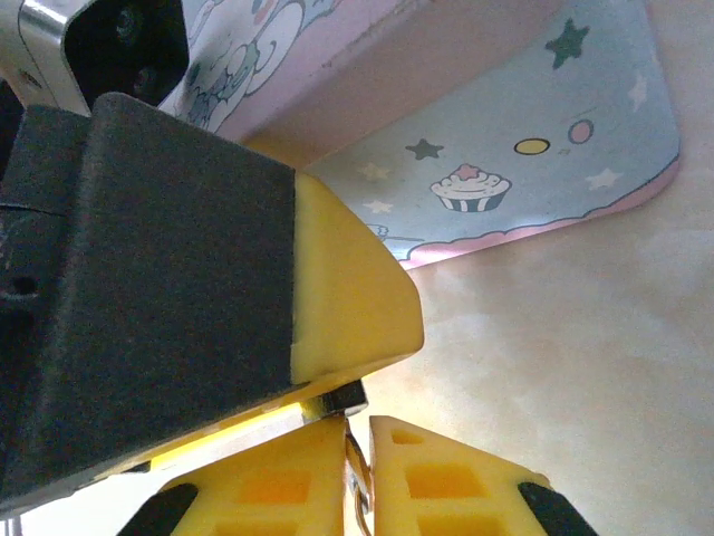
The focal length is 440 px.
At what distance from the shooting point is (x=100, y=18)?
100 millimetres

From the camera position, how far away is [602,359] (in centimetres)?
9.6

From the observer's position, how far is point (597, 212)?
0.103 m

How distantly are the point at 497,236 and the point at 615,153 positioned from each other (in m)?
0.038

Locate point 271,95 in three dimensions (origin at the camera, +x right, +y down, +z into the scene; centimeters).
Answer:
(-1.6, -3.3, 8.0)

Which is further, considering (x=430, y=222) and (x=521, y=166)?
(x=430, y=222)

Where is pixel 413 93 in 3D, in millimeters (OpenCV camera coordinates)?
(9, -29, 71)

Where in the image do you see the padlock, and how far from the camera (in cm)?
(335, 399), 8.8 cm

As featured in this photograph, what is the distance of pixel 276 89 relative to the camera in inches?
3.15

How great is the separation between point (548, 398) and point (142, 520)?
8.6cm

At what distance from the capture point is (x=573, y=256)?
0.108 meters

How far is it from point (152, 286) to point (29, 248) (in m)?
0.022

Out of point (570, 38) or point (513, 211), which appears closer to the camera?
point (570, 38)

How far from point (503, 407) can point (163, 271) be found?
0.086 meters

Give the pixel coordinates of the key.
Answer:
[358,482]

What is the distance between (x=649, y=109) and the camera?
7.9cm

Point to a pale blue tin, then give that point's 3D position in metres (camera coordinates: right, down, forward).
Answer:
(524,145), at (0.031, -0.024, 0.081)

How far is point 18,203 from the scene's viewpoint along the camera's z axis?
0.221ft

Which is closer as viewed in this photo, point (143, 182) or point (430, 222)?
point (143, 182)

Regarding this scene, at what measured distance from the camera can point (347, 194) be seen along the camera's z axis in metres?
0.099
